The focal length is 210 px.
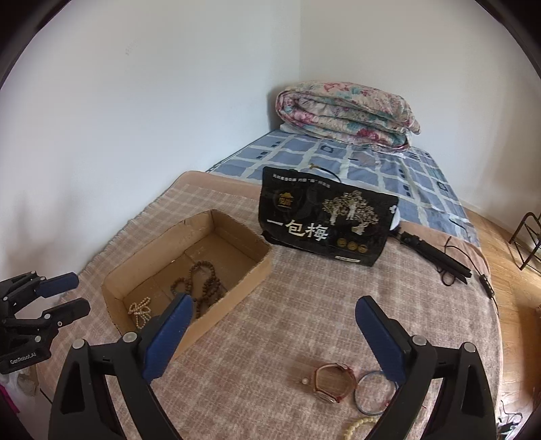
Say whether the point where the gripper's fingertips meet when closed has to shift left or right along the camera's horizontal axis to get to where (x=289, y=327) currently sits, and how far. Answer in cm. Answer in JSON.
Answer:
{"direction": "right", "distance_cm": 2.4}

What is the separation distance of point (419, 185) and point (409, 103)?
826 mm

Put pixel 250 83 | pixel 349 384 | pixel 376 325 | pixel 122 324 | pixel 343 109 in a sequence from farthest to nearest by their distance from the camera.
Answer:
pixel 343 109 → pixel 250 83 → pixel 122 324 → pixel 349 384 → pixel 376 325

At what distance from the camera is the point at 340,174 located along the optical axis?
0.682 m

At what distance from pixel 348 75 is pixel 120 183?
145.5cm

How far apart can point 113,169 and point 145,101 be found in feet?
0.628

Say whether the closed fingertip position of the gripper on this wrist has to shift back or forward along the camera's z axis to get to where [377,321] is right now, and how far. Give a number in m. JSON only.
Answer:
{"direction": "back", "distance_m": 0.048}

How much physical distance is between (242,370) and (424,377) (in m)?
0.256

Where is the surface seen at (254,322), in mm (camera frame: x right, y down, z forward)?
(-27, 132, 296)

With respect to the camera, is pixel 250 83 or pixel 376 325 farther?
pixel 250 83

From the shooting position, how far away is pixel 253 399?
8.21 inches

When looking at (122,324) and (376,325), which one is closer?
(376,325)

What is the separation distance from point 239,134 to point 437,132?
4.438 feet

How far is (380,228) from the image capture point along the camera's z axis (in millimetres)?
321

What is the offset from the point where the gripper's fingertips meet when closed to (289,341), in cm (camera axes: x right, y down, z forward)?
(2.3, 11.6, 14.4)

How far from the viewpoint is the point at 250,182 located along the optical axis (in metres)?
0.588

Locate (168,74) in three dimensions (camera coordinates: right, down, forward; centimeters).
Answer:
(-28.2, -43.8, 38.9)

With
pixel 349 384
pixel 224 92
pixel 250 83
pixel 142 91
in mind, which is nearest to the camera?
pixel 349 384

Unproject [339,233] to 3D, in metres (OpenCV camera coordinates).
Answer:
(0.118, -0.003, 0.355)

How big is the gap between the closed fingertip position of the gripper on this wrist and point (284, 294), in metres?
0.212

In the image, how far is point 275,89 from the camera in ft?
3.146

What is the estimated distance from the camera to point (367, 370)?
0.757 ft

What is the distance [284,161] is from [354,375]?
70.2 cm

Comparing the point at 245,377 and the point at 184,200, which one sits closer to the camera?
the point at 245,377

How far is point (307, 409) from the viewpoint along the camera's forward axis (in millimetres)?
197

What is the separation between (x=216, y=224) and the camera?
1.360 feet

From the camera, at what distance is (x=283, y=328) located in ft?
0.943
